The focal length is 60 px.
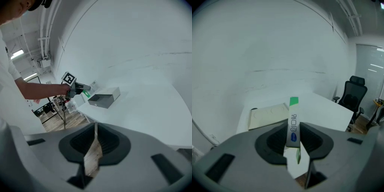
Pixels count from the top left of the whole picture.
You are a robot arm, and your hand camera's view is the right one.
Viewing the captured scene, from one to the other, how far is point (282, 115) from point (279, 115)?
0.015 m

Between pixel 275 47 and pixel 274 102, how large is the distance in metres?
0.507

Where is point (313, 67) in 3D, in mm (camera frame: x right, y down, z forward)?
(333, -371, 653)

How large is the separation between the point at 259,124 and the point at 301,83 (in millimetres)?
593

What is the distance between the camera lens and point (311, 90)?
792 millimetres

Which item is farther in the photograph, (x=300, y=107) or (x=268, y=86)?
(x=268, y=86)

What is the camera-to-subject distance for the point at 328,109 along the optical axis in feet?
1.331

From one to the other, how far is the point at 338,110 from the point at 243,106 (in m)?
0.890

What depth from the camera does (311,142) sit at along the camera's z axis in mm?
62

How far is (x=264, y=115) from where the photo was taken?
0.282 metres

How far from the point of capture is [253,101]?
510 millimetres

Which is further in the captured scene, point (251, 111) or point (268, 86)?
point (268, 86)

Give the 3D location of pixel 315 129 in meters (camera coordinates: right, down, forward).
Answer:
(0.039, 0.049, 0.069)

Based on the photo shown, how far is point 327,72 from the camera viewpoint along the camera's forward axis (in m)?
0.800

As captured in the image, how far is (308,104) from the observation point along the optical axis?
50.2 cm

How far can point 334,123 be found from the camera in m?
0.270

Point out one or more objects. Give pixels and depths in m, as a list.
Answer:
- package (293, 126): 0.099 m
- lid (267, 115): 0.280 m

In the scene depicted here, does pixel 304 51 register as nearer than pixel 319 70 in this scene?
Yes
